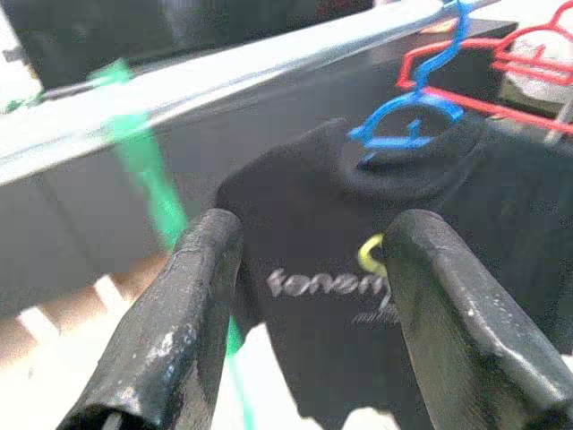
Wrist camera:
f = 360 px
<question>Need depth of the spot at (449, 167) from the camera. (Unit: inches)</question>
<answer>~10.8 in</answer>
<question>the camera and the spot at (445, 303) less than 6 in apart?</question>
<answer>Yes</answer>
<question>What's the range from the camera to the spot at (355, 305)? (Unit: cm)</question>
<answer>~39.7 cm</answer>
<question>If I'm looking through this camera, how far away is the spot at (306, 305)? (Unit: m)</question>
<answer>~0.409 m</answer>
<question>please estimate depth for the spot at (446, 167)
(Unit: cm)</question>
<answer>~27.6 cm</answer>
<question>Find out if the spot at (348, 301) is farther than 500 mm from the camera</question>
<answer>No</answer>
